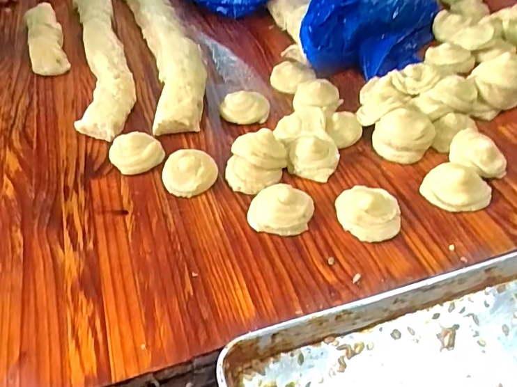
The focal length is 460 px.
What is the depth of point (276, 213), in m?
0.599
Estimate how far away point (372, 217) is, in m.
0.595
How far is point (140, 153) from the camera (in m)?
0.697
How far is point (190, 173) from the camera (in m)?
0.662
